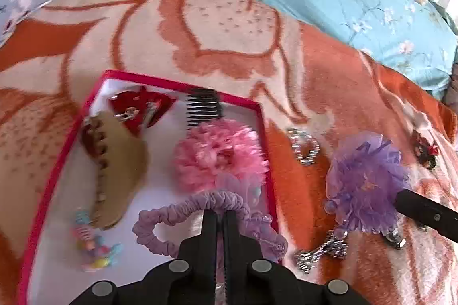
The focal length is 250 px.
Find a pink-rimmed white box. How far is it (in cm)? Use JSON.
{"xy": [41, 208], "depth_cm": 16.3}
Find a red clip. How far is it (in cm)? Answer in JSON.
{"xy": [142, 109], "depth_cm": 27.0}
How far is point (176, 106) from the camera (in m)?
0.306
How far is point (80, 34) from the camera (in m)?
0.331
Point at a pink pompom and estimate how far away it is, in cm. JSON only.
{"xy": [214, 151], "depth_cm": 22.8}
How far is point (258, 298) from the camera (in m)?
0.067
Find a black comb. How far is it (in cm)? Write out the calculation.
Location: (204, 109)
Edges: (186, 110), (219, 100)
Size in pixels = √((219 − 186)² + (110 − 100)²) = 34 px
Actual size ≈ 4.3 cm
Depth = focal length × actual size ÷ size in pixels = 250 × 4.3 ÷ 34 = 31.6 cm
